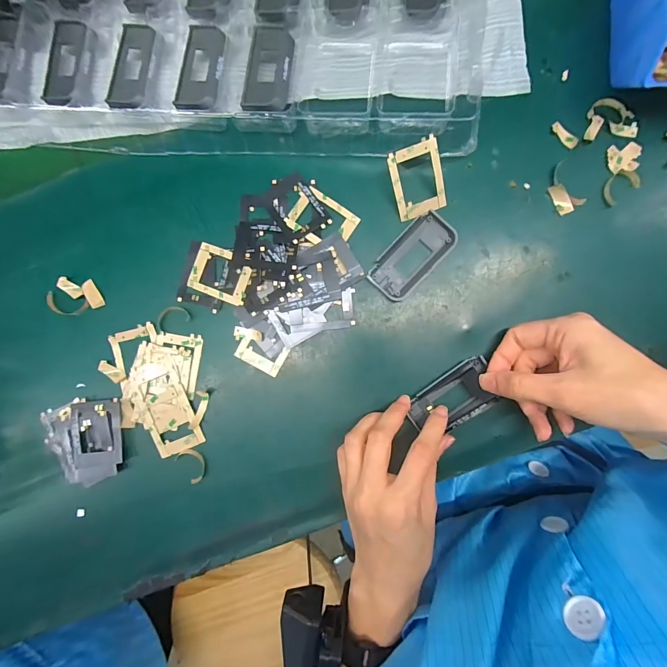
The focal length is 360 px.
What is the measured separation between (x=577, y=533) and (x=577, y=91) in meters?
0.337

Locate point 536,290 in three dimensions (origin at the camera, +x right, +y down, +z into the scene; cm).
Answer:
(16.7, -3.6, 29.6)

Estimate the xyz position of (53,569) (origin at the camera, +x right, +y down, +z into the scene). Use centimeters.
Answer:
(-24.1, 20.3, 30.9)

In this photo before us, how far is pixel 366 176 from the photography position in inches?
12.19

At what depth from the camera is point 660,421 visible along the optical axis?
21.5 cm

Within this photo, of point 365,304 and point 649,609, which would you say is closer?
point 649,609

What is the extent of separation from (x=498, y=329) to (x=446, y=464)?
4.59 inches

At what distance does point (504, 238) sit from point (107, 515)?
40.9 cm

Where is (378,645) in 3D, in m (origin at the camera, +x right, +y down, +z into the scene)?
(0.032, 0.223, 0.258)

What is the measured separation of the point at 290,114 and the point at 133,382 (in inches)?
9.87

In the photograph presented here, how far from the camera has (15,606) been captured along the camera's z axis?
308 millimetres

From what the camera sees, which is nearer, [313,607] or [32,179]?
[313,607]

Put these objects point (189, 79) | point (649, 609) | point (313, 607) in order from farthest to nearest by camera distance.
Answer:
point (189, 79) → point (313, 607) → point (649, 609)

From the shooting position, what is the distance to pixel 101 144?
31.6 cm

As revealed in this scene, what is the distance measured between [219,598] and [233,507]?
0.421 meters

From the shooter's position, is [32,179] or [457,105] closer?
[457,105]

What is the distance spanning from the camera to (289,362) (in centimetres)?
30.2

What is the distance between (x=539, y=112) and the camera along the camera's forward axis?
0.299m

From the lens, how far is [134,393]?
302mm

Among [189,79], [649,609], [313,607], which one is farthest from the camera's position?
[189,79]

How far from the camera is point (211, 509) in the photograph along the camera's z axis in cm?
29.8

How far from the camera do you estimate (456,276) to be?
298 millimetres

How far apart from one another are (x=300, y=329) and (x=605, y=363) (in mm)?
213
